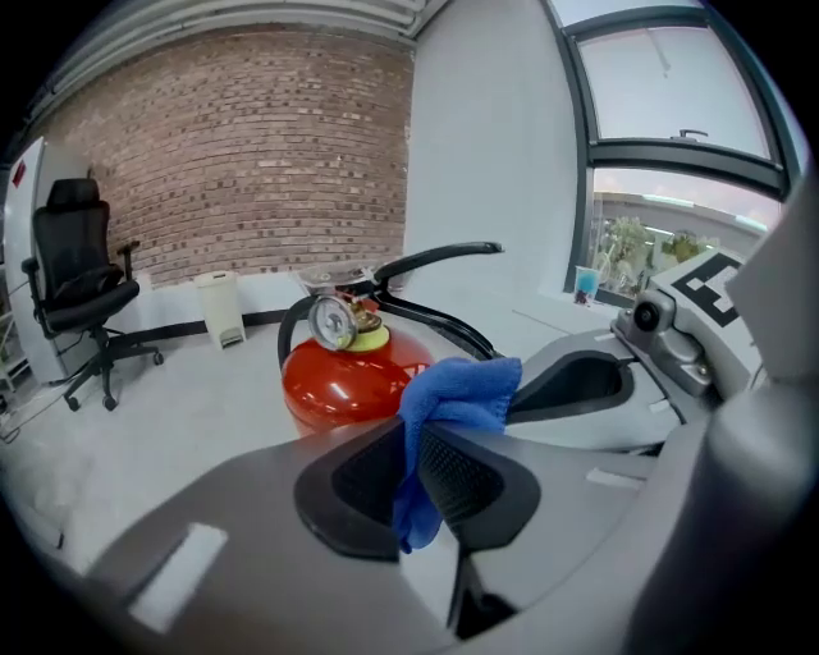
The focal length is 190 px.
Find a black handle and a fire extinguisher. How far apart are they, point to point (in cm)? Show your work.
Black handle: pixel (405, 265), depth: about 10.8 cm
Fire extinguisher: pixel (351, 371), depth: about 11.5 cm
Gap across the image: about 7.1 cm
Depth gap = 11.5 - 10.8 = 0.7 cm
Distance = sqrt(gap across the image^2 + depth gap^2) = sqrt(7.1^2 + 0.7^2) = 7.1 cm
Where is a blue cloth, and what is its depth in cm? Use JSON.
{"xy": [470, 394], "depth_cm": 10.0}
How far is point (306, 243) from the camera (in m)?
1.175
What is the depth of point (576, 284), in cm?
51.2
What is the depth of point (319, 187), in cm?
106.9
